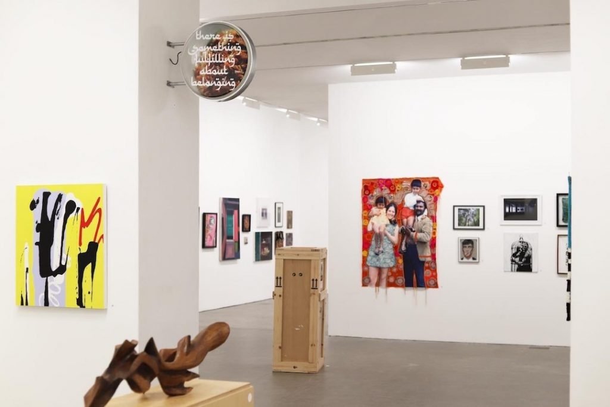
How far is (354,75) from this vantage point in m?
11.3

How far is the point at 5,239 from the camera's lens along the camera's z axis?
587 centimetres

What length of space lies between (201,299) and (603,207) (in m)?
11.4

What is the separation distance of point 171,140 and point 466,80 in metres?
7.17

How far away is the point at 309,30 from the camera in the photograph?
30.1 ft

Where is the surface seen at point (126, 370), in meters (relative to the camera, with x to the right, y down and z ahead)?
(-0.70, 0.66, 2.97)

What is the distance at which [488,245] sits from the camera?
38.8ft

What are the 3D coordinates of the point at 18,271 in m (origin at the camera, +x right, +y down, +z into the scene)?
(-2.19, 0.52, 5.79)

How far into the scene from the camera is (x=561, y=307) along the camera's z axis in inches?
451

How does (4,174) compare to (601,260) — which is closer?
(601,260)

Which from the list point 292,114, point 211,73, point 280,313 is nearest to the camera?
point 211,73

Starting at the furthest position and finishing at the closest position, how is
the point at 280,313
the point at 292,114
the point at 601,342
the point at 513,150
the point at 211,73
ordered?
the point at 292,114, the point at 513,150, the point at 280,313, the point at 211,73, the point at 601,342

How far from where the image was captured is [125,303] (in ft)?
18.1

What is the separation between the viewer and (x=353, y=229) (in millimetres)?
12352

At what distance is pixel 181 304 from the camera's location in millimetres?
6074

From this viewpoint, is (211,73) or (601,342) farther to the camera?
(211,73)

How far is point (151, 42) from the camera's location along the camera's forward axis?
571 cm

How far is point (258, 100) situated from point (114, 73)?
10.0m

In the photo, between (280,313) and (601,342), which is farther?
(280,313)

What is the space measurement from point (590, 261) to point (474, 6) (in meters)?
4.21

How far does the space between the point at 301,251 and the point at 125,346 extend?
21.5 feet

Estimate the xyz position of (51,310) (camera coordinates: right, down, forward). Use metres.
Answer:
(-1.92, 0.81, 5.74)

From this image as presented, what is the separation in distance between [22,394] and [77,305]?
2.83 ft
